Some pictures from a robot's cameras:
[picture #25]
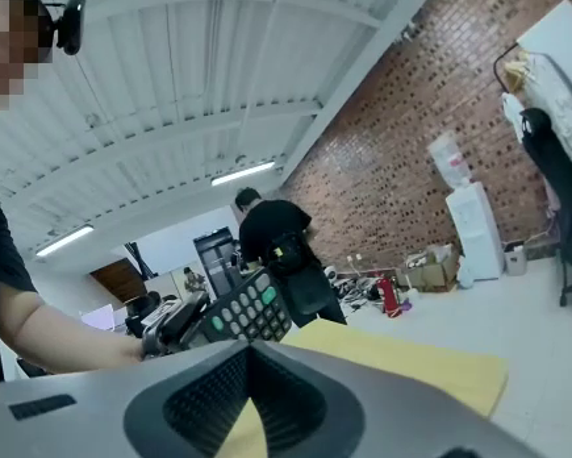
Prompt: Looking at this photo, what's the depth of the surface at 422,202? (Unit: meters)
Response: around 2.20 metres

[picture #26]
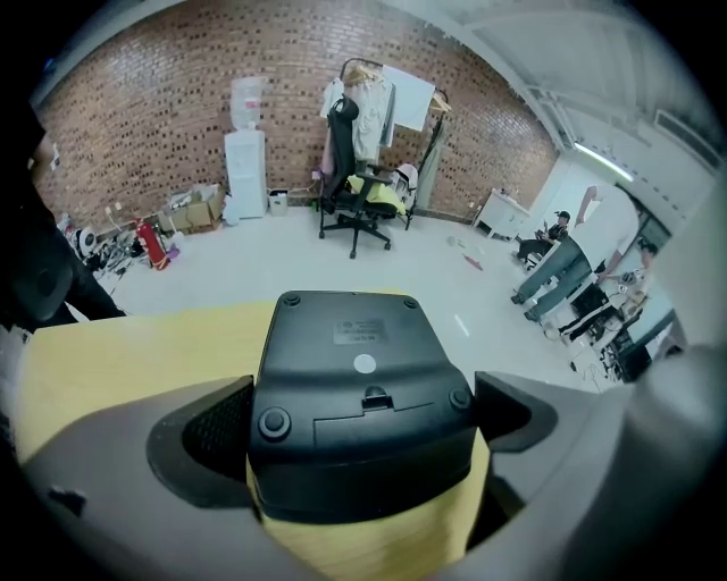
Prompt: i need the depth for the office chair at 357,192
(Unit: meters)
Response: around 1.16 metres

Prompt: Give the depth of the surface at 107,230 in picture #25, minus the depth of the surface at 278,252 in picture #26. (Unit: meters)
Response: 1.79 metres

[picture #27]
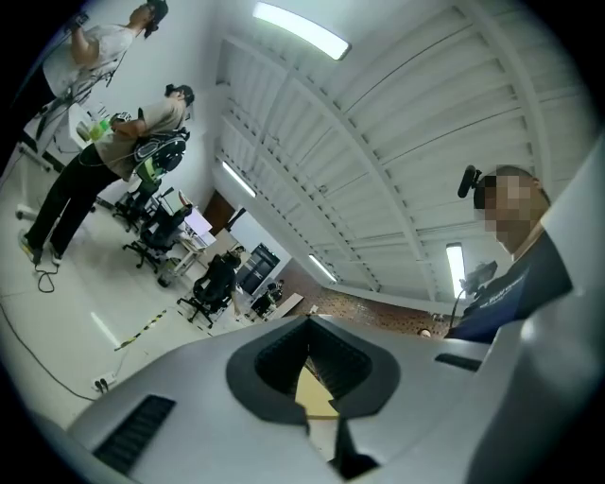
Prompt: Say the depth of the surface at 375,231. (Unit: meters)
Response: around 2.40 metres

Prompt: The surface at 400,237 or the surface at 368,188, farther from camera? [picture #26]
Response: the surface at 400,237

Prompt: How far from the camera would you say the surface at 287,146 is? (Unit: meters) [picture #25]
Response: around 4.08 metres

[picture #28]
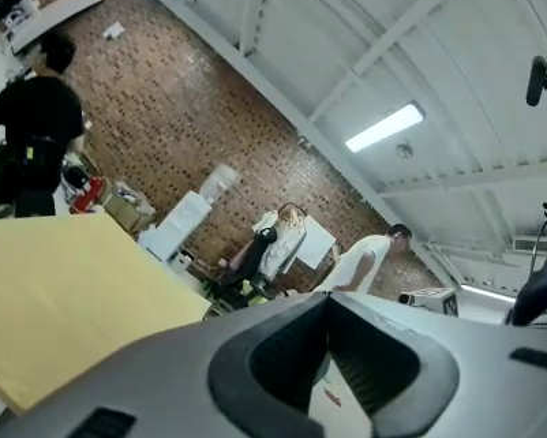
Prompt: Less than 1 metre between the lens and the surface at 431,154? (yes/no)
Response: no

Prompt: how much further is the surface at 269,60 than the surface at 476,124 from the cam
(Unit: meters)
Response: around 1.45 metres

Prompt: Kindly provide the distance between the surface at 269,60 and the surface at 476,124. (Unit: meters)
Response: around 2.90 metres

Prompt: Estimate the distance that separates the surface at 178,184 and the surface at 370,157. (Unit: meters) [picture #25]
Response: around 3.26 metres

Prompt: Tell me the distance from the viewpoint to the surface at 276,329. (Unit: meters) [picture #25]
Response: around 0.26 metres

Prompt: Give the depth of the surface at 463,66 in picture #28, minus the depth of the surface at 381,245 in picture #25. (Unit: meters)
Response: -2.05 metres

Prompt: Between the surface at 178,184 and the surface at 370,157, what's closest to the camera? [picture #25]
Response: the surface at 370,157

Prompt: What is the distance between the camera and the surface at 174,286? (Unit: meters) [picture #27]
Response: around 1.95 metres

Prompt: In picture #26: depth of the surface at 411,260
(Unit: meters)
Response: around 1.59 metres

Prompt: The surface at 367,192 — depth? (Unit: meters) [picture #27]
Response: around 1.96 metres

